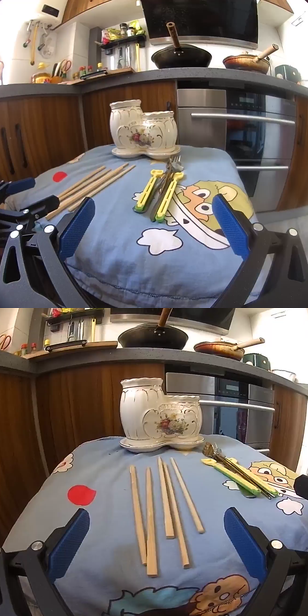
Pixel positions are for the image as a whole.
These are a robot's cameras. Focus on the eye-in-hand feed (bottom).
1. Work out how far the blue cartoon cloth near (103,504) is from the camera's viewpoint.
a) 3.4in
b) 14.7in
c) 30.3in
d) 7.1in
d) 7.1in
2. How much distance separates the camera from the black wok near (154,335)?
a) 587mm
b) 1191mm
a) 587mm
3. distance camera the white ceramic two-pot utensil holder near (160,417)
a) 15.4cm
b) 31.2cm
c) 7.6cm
b) 31.2cm
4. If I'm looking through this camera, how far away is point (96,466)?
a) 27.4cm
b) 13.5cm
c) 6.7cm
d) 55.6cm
a) 27.4cm
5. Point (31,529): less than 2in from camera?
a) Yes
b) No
b) No
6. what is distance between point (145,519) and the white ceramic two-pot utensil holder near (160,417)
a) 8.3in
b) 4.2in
a) 8.3in
